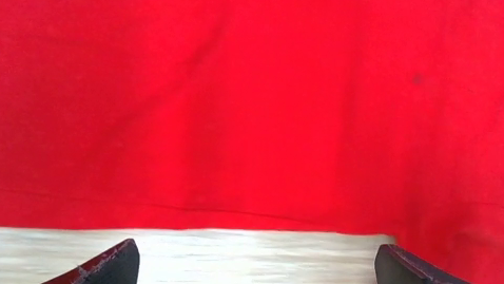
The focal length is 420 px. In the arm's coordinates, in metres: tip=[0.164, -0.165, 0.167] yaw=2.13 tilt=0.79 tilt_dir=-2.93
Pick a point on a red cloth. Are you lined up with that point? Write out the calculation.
Red cloth: at (410, 95)
Going straight down, the gripper lands at: (191, 198)
Error right in the image ≈ 0.179 m
Error up in the image ≈ 0.078 m
Image right, in the arm's axes = (cos(yaw), sin(yaw)) = (cos(2.13), sin(2.13)) = (-0.531, 0.848)
Image up, in the arm's axes = (-sin(yaw), cos(yaw)) = (-0.848, -0.531)
Move = error right × image right + error up × image up = 0.179 × (-0.531, 0.848) + 0.078 × (-0.848, -0.531) = (-0.161, 0.110) m
Target = tip + move = (0.164, -0.165) + (-0.161, 0.110) = (0.003, -0.055) m
Length of the move = √((-0.161)² + 0.110²) = 0.195 m
Lined up (within 0.02 m)? 0.195 ≥ 0.02, so no
